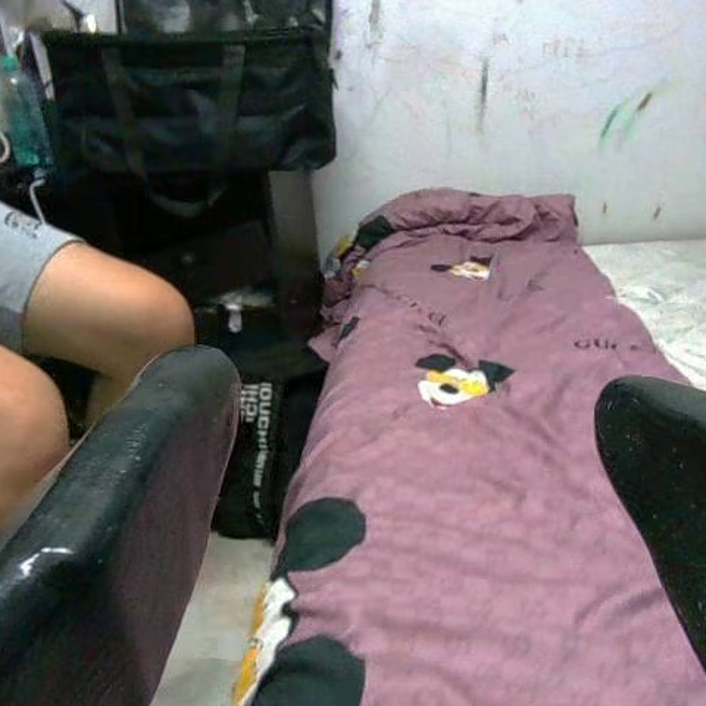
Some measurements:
What's the minimum gripper opening that fits around the black bag at (168, 111), in cm? Leave out the unit.
Answer:
27.7
What's the real length of the black bag at (168, 111), longest dimension, in cm? Leave out the unit.
Answer:
46.3
